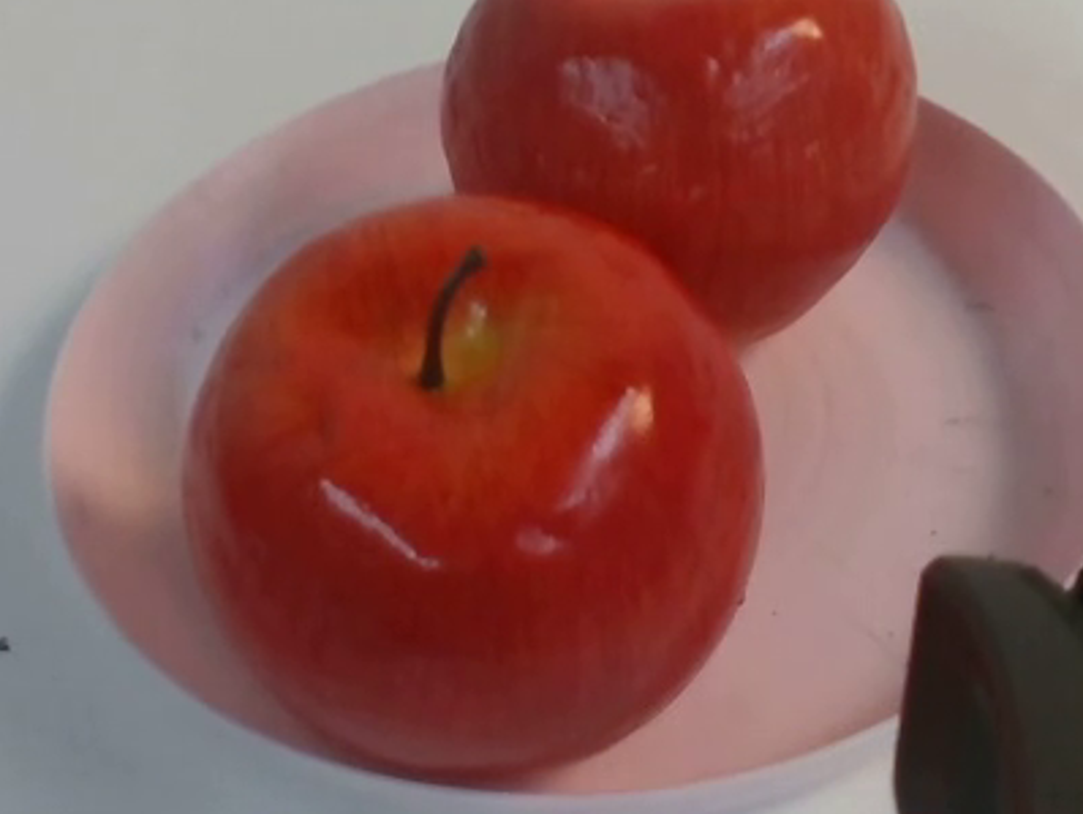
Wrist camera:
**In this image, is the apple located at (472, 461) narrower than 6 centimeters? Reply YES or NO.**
NO

